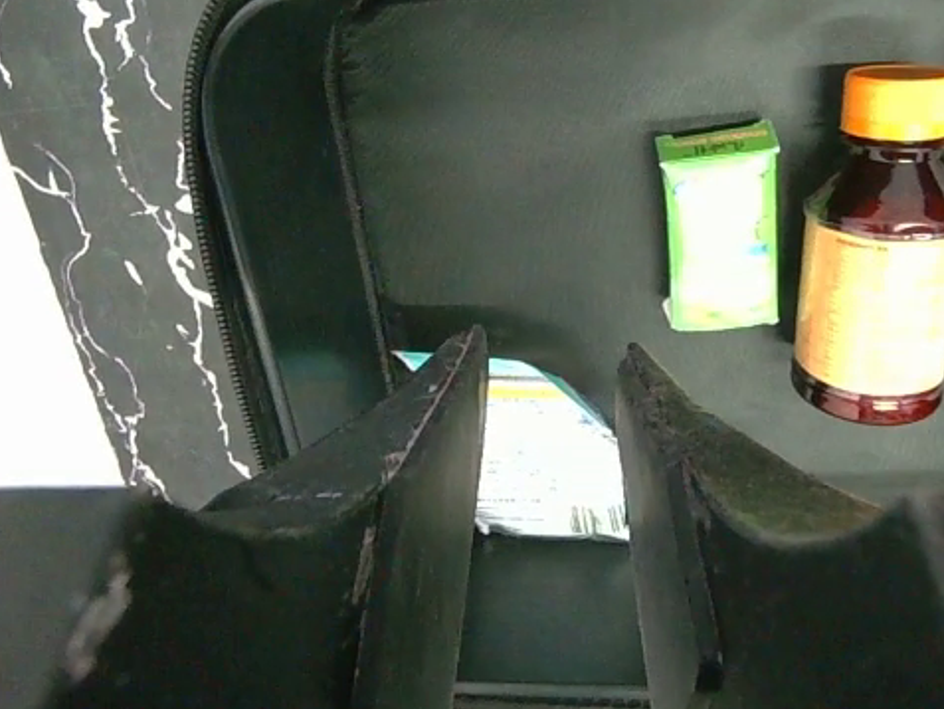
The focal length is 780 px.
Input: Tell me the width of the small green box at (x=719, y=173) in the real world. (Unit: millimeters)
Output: Edge to edge, the small green box at (x=719, y=173) spans 32 millimeters.
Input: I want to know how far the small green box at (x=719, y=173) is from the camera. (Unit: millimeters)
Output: From the viewpoint of this photo, the small green box at (x=719, y=173) is 224 millimeters away.
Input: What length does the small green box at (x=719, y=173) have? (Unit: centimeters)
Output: The longest side of the small green box at (x=719, y=173) is approximately 6.1 centimeters.
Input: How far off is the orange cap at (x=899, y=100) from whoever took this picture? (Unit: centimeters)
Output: The estimated depth of the orange cap at (x=899, y=100) from the camera is 20.2 centimeters.
